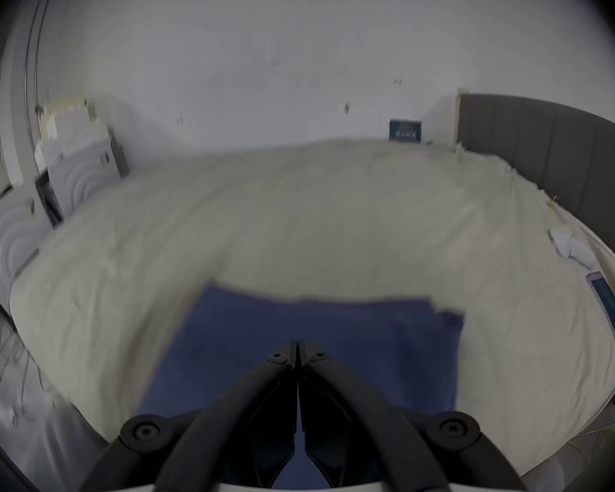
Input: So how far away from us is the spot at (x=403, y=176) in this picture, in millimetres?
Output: 469 millimetres, roughly.
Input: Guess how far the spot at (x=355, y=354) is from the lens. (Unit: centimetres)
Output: Maybe 16.2 centimetres.
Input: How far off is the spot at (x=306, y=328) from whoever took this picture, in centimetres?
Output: It's 19.0 centimetres away.
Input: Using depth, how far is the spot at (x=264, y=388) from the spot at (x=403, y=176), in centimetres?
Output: I get 52.0 centimetres.
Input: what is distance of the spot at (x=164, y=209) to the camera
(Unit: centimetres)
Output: That's 44.4 centimetres.
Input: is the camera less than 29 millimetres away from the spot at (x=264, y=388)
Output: no
